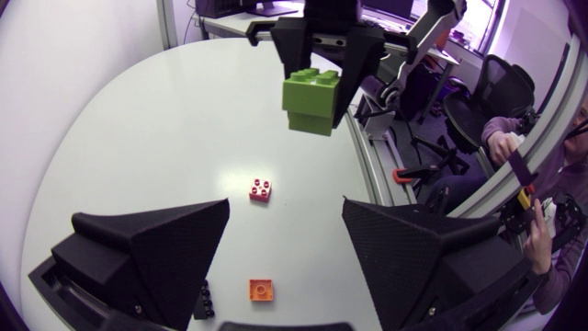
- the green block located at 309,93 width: 3.1 centimetres
